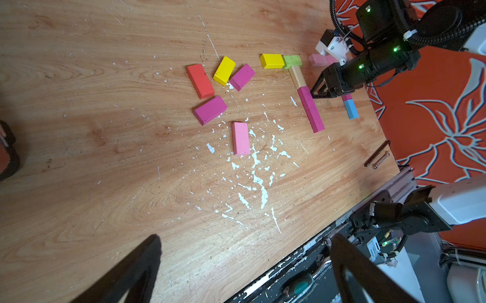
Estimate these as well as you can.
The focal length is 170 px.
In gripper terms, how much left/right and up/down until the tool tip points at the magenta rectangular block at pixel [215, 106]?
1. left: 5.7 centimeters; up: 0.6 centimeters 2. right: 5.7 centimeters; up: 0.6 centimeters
1. left: 5.7 centimeters; up: 0.6 centimeters
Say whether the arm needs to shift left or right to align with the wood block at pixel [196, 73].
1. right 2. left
2. left
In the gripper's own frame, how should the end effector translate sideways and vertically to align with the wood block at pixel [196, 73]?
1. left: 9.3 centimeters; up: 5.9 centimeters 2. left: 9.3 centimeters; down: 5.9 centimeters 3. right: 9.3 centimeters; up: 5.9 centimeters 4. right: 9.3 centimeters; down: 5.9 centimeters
1. left: 9.3 centimeters; up: 5.9 centimeters
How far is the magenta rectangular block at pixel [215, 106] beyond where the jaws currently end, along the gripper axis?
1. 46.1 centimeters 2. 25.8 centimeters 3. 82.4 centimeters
2. 25.8 centimeters
